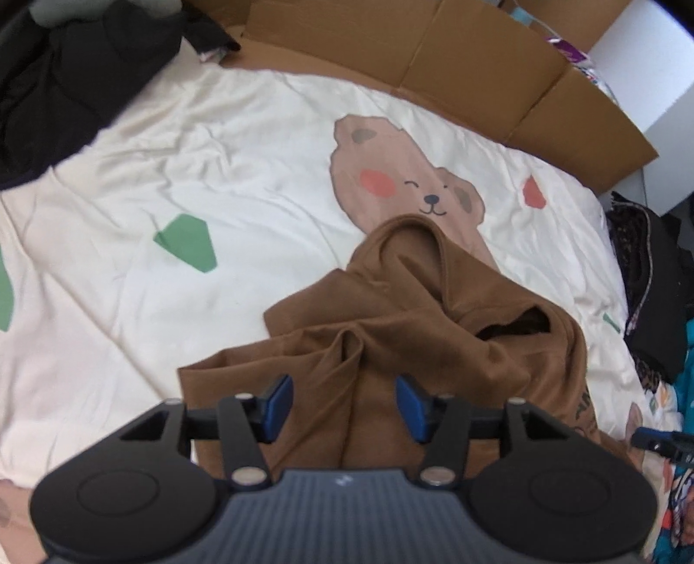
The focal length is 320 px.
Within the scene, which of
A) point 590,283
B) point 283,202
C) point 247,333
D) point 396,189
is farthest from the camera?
point 590,283

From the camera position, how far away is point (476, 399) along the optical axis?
193 millimetres

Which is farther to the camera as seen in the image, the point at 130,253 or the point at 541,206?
the point at 541,206

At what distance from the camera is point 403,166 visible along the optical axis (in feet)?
1.03

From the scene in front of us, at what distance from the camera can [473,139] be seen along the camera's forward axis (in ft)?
1.35

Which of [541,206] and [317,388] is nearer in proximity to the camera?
[317,388]

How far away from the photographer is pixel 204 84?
0.27m

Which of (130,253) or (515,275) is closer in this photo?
(130,253)

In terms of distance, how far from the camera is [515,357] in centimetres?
21.3

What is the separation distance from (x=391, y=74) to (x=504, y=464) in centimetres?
55.6

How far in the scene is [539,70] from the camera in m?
0.32

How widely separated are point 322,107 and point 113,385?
1.121ft

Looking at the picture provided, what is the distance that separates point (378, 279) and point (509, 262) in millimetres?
181

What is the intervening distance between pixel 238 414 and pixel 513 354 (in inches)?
7.95

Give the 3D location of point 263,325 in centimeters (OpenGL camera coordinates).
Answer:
(-5.5, -1.3, -21.8)

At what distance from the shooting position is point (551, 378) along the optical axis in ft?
0.66

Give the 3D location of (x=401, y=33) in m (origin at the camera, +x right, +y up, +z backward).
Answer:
(0.090, 0.420, -0.356)

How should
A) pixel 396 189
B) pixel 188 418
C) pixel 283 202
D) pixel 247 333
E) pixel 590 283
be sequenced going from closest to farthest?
pixel 188 418 → pixel 247 333 → pixel 283 202 → pixel 396 189 → pixel 590 283

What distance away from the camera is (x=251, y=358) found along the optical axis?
0.627 ft

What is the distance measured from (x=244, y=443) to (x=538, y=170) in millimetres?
559

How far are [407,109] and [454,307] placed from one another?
29.9cm

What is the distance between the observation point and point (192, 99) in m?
0.26

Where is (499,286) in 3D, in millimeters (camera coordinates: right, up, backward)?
(135, 18, -255)
